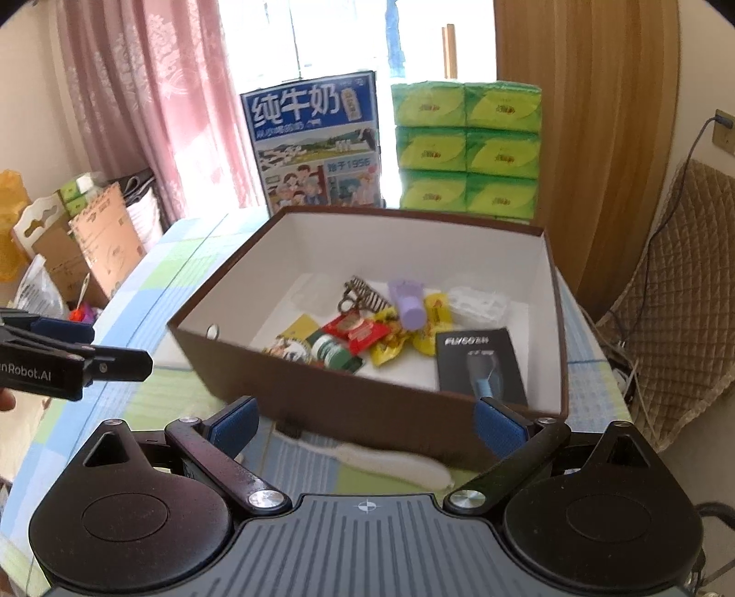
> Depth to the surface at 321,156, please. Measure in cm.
55.0 centimeters.
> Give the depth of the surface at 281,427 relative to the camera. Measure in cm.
32.7 centimeters.
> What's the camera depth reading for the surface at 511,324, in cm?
39.9 centimeters.
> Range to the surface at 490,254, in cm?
39.4 centimeters.
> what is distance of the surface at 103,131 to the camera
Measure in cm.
125.6 centimeters.
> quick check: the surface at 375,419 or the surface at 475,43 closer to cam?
The surface at 375,419.
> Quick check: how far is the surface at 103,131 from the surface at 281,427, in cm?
199.4 centimeters.
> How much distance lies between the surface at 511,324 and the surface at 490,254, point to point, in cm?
9.0 centimeters.
